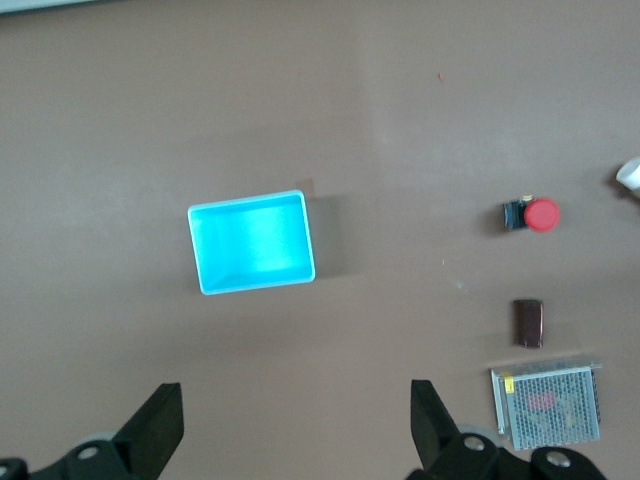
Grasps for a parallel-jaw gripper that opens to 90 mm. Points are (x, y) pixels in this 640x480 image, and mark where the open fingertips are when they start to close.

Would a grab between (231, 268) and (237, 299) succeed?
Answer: Yes

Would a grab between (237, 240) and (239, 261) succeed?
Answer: No

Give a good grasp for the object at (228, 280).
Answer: [[261, 270], [264, 291]]

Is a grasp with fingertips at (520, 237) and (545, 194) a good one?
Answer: Yes

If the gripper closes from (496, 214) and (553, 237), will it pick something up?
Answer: Yes

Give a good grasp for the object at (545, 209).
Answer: [[529, 239], [532, 190]]

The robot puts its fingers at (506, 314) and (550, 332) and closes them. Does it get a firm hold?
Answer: Yes

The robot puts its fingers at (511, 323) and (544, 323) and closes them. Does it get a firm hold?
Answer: Yes

